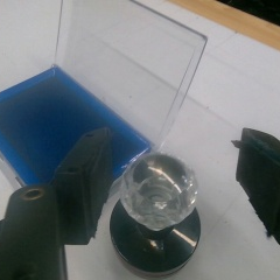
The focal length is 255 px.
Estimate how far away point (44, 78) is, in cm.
23.2
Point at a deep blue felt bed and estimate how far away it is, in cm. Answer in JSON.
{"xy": [53, 124], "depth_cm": 20.0}
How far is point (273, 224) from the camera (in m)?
0.079
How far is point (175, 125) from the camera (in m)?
0.223
